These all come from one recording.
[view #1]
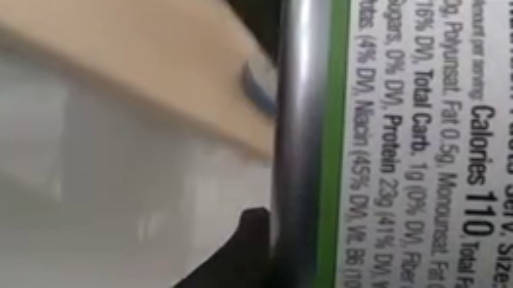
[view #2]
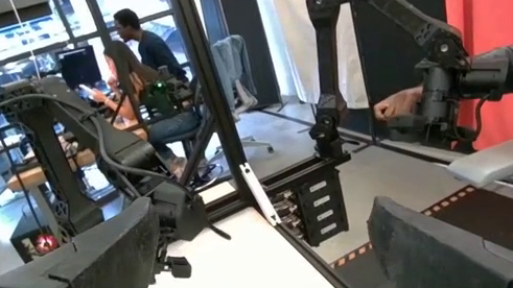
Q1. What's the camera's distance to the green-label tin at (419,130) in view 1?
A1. About 2.8 in from the camera.

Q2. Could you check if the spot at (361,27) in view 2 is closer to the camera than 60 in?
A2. no

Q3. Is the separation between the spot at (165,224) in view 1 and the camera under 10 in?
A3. no

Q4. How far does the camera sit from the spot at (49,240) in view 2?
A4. It's 74.7 in away.

